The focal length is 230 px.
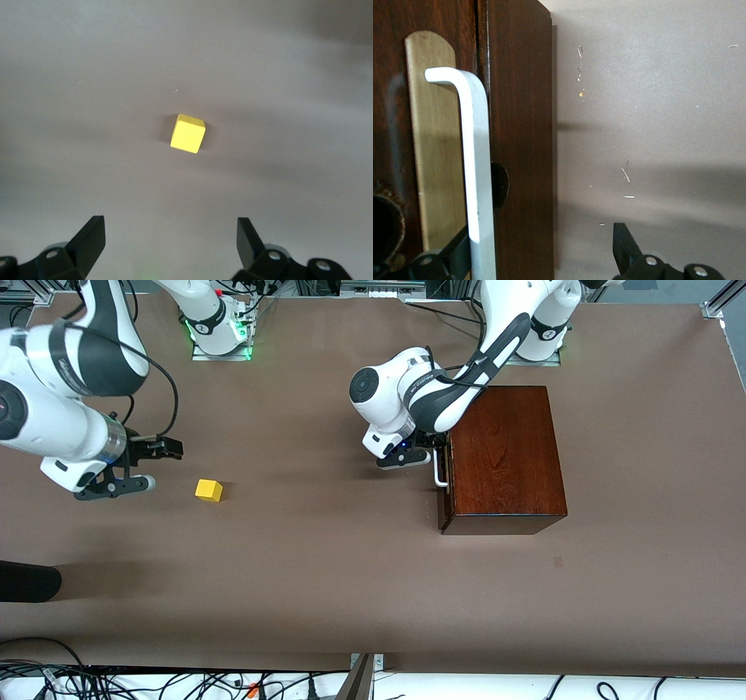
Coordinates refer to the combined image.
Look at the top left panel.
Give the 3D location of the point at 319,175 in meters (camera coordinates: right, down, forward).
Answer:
(0.277, 0.072, 0.469)

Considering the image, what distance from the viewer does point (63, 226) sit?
51.6 centimetres

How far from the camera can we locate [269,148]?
0.447 meters

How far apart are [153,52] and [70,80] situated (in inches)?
6.16

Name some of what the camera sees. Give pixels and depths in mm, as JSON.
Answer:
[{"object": "block", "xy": [188, 133], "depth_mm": 386}]

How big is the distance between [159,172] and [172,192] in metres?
0.055

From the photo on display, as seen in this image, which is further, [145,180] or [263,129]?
[145,180]

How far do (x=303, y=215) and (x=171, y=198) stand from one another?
0.989 ft

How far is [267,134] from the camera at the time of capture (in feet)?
1.429

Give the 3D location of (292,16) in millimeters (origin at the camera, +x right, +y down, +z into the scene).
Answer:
(169, -202, 363)

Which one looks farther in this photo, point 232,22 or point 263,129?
point 263,129

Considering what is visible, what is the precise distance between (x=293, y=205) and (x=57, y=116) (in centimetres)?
52.2

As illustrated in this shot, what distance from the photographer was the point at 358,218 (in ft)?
1.671

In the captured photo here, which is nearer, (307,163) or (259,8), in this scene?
(259,8)

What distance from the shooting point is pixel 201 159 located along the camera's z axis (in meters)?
0.455

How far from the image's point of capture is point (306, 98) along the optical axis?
0.411 meters

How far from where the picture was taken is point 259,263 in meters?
0.100

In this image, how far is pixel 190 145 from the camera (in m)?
0.393
